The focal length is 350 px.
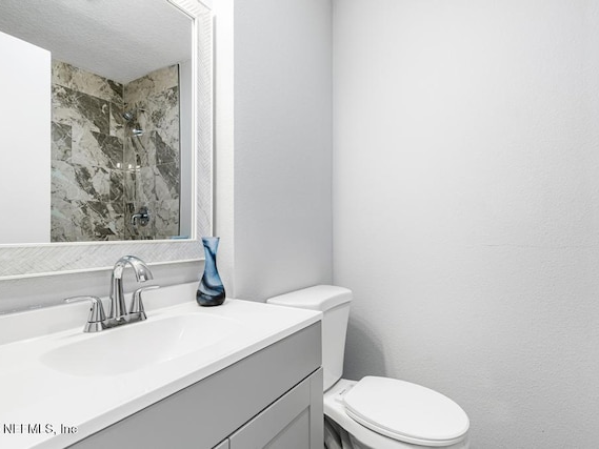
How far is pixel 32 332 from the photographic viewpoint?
753 millimetres

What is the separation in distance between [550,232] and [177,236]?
1.38 m

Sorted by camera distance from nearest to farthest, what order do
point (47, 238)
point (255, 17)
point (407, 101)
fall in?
point (47, 238)
point (255, 17)
point (407, 101)

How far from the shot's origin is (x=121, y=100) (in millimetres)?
1006

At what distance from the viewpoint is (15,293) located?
750 millimetres

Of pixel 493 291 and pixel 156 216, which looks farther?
pixel 493 291

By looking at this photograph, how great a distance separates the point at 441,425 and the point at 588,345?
2.21 ft

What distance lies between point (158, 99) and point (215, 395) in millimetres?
914

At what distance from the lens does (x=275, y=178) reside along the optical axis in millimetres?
1388

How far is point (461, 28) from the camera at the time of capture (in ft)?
4.87

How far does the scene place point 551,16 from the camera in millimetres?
1323

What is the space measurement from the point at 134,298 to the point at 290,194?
29.8 inches

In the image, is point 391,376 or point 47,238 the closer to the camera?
point 47,238

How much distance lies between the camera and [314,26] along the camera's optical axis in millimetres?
1644

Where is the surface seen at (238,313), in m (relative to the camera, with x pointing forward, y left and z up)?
(1.00, 0.18, -0.26)

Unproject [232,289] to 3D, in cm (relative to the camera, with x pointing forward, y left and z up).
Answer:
(120, 23, -23)

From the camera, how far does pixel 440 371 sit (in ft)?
5.02

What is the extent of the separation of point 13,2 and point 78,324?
0.76m

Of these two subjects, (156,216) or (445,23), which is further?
(445,23)

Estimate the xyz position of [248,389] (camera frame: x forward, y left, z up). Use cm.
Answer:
(72, 11, -35)

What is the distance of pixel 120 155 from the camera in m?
1.01

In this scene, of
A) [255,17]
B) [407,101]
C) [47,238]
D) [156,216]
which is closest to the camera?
[47,238]

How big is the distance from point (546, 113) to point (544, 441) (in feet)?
4.14
